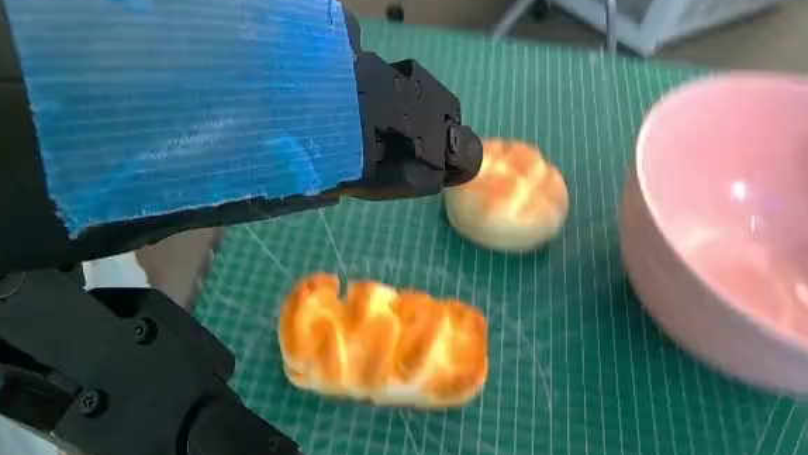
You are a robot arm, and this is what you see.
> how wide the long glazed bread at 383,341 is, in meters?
Approximately 0.061m.
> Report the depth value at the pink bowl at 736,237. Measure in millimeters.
Approximately 342mm.
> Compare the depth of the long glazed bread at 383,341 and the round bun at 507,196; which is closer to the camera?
The long glazed bread.
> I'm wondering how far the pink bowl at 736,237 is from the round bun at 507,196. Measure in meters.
Approximately 0.151m.
